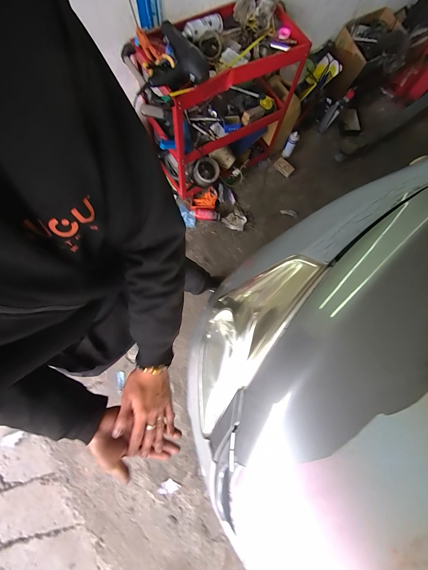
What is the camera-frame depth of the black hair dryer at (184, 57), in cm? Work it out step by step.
Opposite edges: (171, 23), (171, 91)
Real size across the line of sight ≈ 26.2 cm
Size in the image = 91 - 23 = 68 px
Focal length ≈ 250 px
Depth = focal length * real size / size in the image = 250 * 26.2 / 68 = 96.3 cm
